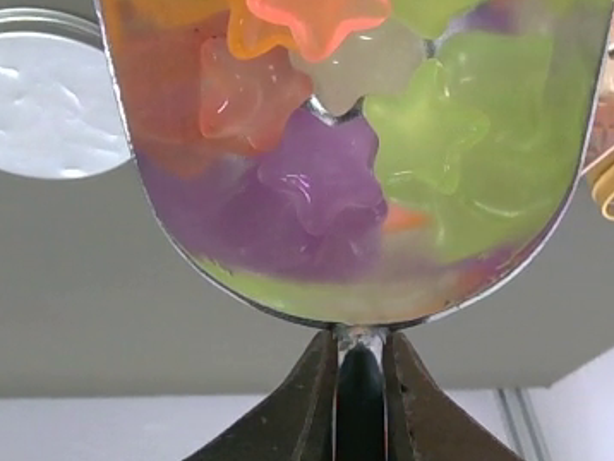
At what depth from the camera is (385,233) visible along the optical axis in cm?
13.4

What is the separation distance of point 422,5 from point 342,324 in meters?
0.06

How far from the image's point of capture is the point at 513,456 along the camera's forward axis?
3.05 inches

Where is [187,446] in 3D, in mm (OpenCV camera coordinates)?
(-104, 191, 600)

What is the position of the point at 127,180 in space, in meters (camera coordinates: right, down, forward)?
(-0.089, -0.025, 0.349)

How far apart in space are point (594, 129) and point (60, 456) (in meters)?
0.48

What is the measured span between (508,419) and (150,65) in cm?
76.9

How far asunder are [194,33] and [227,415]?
0.54 metres

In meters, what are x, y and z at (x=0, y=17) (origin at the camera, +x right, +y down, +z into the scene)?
(-0.112, -0.078, 0.261)

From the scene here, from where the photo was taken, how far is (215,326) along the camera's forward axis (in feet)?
1.64

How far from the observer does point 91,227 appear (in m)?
0.38

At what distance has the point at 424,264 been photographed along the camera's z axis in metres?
0.13

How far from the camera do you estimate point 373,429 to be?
0.10 meters

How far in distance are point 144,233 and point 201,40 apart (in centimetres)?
27.2

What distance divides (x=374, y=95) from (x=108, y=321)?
37.8cm

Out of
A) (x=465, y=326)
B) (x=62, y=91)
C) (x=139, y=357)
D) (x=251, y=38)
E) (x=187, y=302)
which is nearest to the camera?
(x=251, y=38)

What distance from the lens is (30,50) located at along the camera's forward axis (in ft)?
0.88

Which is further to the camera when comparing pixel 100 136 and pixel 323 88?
pixel 100 136

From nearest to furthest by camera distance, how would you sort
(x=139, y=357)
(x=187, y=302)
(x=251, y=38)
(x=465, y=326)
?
(x=251, y=38)
(x=187, y=302)
(x=139, y=357)
(x=465, y=326)

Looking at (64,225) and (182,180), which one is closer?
(182,180)

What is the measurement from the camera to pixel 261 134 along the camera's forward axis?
0.13m

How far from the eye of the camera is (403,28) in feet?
0.40

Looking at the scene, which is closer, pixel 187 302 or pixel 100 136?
pixel 100 136
